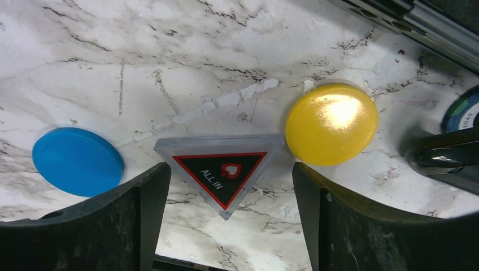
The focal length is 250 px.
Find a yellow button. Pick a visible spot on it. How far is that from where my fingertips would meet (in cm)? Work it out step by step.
Where the fingertips would meet: at (232, 168), depth ≈ 14.9 cm
Yellow button: at (331, 121), depth ≈ 13.1 cm
Ahead = object depth - fingertip depth = 13.1 - 14.9 = -1.8 cm
Right of the fingertips ≈ 5.4 cm
Down from the fingertips ≈ -2.7 cm
Total distance = √(ahead² + right² + down²) = √((-1.8)² + 5.4² + (-2.7)²) = 6.3 cm
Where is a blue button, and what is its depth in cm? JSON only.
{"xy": [77, 160], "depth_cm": 14.3}
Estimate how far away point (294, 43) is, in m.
0.115
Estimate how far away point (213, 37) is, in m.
0.113
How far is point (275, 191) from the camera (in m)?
0.166
